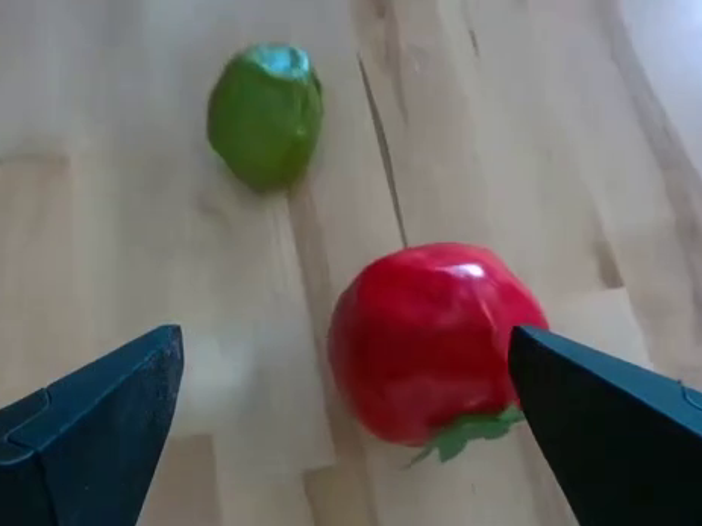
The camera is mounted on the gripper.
Would you mind estimating how wide the small round green lime is? roughly 1.6 inches
Find the depth of the small round green lime. roughly 6.7 inches
